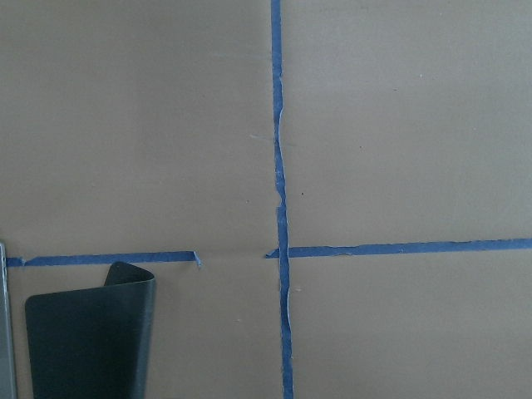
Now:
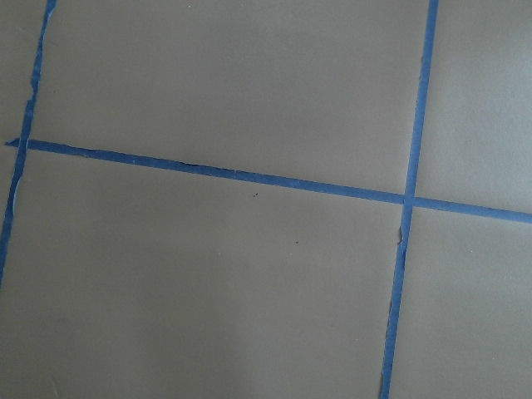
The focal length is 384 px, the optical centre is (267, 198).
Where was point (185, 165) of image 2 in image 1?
[457, 243]
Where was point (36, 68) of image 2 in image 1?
[278, 173]
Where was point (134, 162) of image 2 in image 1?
[401, 251]
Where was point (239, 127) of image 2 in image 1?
[505, 192]
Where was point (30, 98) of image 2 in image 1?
[279, 205]
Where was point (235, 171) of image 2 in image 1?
[512, 240]
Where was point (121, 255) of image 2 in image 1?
[411, 352]
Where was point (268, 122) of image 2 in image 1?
out of view
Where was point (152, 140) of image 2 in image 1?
[415, 223]
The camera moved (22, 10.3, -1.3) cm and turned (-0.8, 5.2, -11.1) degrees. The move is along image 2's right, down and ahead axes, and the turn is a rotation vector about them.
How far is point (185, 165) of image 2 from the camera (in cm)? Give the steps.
In image 1: (457, 243)
Lens distortion: small
With the camera's turn undone = (457, 243) rotated by (0.8, -5.2, 11.1) degrees = (404, 267)
Disparity in x = 404 - 185 = 219 px
Pixels from centre = 404 - 267 = 137 px
Depth = (focal length × move right - pixels from centre × move ahead) / disparity = (384 × 22 - 137 × (-1.3)) / 219 = (8448 - (-178.1)) / 219 = 8626.1 / 219 = 39.4 cm
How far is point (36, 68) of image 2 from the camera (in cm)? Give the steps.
In image 1: (278, 173)
Lens distortion: small
With the camera's turn undone = (278, 173) rotated by (0.8, -5.2, 11.1) degrees = (248, 167)
Disparity in x = 248 - 36 = 212 px
Pixels from centre = 248 - 267 = -19 px
Depth = (focal length × move right - pixels from centre × move ahead) / disparity = (384 × 22 - (-19) × (-1.3)) / 212 = (8448 - 24.7) / 212 = 8423.3 / 212 = 39.7 cm
